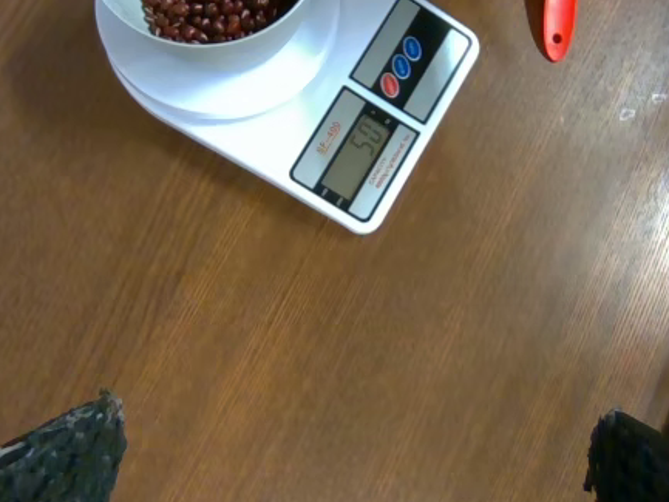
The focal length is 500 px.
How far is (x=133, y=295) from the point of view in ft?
1.029

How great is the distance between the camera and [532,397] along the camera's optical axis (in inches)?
11.83

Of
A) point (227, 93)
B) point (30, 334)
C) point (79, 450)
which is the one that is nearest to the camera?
point (79, 450)

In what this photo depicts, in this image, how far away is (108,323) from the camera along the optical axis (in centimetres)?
31.1

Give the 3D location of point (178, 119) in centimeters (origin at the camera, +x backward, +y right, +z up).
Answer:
(-30.4, -9.2, 7.8)

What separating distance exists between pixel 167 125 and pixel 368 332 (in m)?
0.184

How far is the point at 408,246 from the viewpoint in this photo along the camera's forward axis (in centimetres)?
31.6

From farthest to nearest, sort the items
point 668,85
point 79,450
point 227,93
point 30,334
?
1. point 668,85
2. point 30,334
3. point 227,93
4. point 79,450

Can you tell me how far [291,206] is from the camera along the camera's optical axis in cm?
32.1

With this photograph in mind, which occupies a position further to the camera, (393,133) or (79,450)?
(393,133)

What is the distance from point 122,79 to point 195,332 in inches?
6.16

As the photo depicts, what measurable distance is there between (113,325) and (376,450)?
176 mm

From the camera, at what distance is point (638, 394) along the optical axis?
300 mm

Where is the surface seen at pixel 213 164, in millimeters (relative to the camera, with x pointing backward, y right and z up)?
(-326, -76, 55)

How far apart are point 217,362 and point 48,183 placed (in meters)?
0.156

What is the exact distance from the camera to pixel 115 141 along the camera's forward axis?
0.330 metres

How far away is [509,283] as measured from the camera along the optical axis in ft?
1.022

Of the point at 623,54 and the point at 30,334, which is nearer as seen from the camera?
the point at 30,334

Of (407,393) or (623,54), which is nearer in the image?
(407,393)

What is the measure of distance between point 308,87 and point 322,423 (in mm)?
204

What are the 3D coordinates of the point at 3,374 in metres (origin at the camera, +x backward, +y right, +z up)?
(-0.308, -0.196, -0.074)

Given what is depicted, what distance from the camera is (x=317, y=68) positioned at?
30.4cm

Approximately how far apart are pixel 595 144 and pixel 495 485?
229 mm
